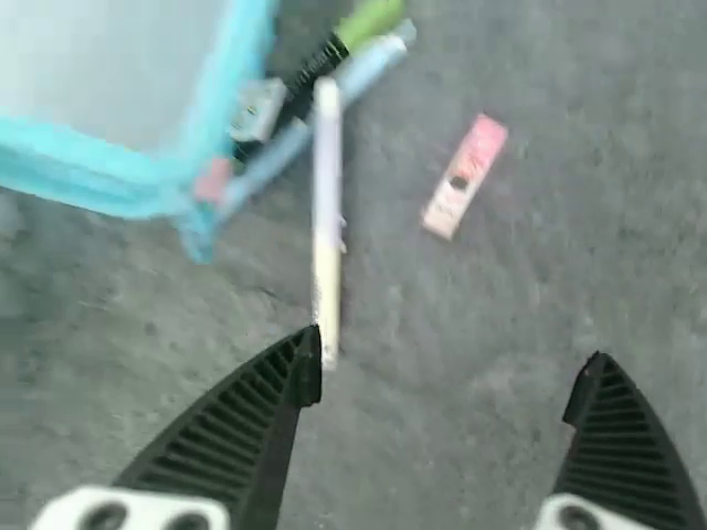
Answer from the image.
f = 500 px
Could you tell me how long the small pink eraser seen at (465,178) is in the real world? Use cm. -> roughly 6.2cm
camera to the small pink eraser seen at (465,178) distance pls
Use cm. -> roughly 24.4cm
